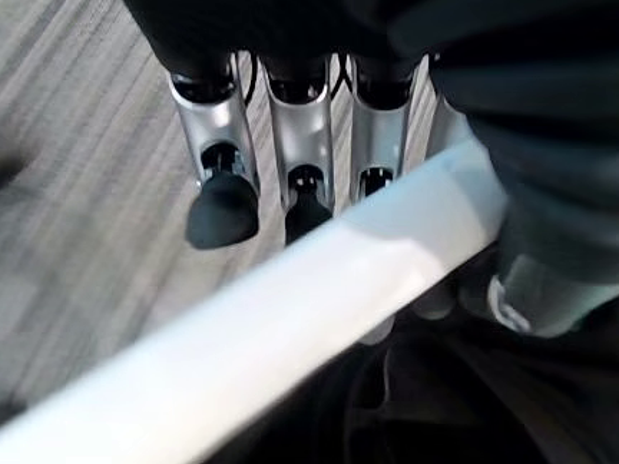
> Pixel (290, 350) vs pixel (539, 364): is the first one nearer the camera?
yes
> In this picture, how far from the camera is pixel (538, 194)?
The camera is 7 centimeters from pixel (538, 194).
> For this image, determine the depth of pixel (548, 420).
About 13 centimeters.
